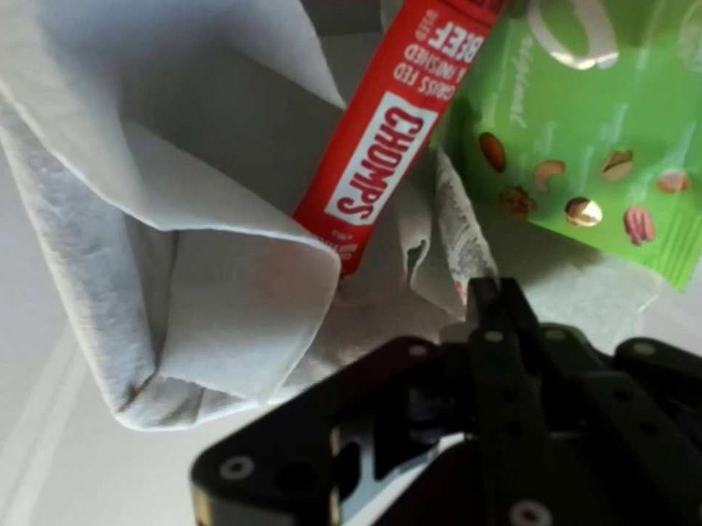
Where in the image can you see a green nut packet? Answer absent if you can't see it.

(602,138)

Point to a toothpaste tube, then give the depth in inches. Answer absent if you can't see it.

absent

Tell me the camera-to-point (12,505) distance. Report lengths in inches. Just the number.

10.9

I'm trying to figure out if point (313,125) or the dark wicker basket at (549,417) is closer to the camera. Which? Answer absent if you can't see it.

absent

